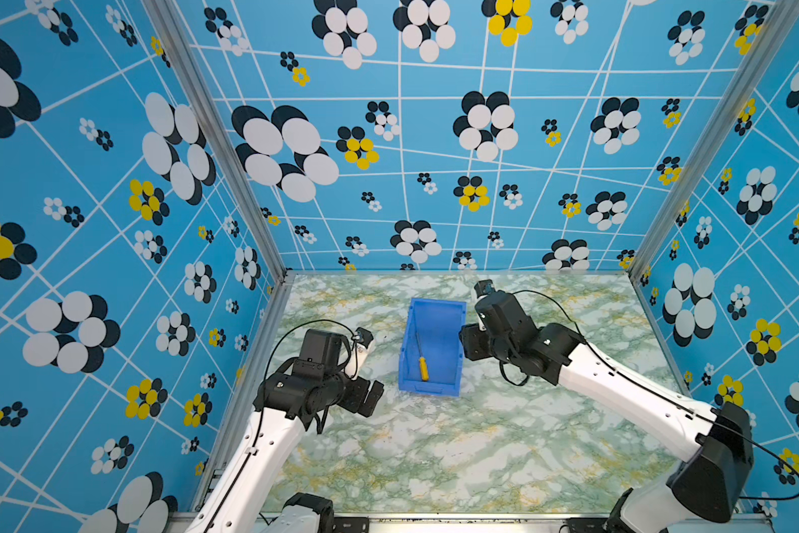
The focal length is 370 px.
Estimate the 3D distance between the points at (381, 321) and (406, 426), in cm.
32.8
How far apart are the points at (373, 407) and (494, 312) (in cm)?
29.3
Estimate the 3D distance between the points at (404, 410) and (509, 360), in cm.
41.2
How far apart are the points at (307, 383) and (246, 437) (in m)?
0.099
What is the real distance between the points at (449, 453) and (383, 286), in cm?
55.7
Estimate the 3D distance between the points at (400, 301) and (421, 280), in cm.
11.1
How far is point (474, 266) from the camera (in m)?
1.271
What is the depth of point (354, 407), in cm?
67.9
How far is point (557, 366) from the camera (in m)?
0.525
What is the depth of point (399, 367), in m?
0.894
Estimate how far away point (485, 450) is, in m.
0.869
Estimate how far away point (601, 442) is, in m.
0.872
